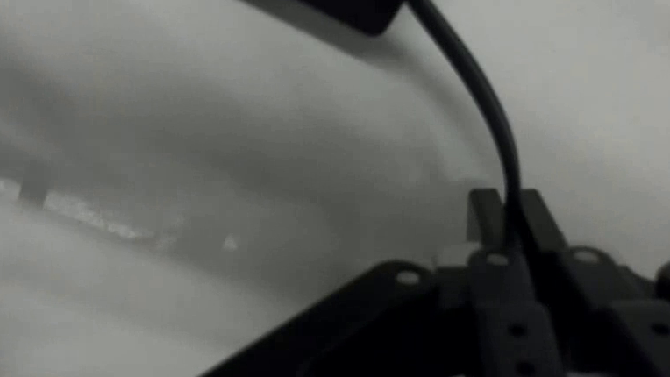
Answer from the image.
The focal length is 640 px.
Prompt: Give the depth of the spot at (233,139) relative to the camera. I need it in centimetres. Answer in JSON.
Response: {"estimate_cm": 17.8}

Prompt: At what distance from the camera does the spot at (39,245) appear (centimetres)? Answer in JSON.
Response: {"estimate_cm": 20.6}

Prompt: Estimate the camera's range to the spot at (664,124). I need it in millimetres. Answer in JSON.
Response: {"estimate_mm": 169}

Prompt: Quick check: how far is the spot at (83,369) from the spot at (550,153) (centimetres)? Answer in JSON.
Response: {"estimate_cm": 17.8}

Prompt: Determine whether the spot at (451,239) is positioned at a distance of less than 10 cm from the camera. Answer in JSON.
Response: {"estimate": false}

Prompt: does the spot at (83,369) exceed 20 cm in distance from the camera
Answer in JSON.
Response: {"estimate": true}

